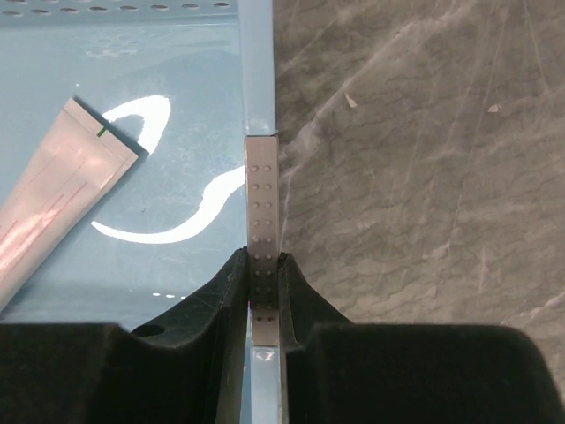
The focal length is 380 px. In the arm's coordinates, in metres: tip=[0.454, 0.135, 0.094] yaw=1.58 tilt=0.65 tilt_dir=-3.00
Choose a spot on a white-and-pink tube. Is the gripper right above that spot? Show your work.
White-and-pink tube: at (30, 234)
Going straight down, the gripper lands at: (283, 211)
Error right in the picture ≈ -0.141 m
Error up in the picture ≈ -0.010 m
Picture right, in the arm's axes = (cos(yaw), sin(yaw)) = (cos(1.58), sin(1.58)) = (-0.009, 1.000)
Picture up, in the arm's axes = (-sin(yaw), cos(yaw)) = (-1.000, -0.009)
Move = error right × picture right + error up × picture up = -0.141 × (-0.009, 1.000) + (-0.010) × (-1.000, -0.009) = (0.011, -0.141) m
Goal = tip + move = (0.454, 0.135) + (0.011, -0.141) = (0.465, -0.006) m
Length of the move = √(0.011² + (-0.141)²) = 0.141 m
Lined up (within 0.02 m)? 0.141 ≥ 0.02, so no
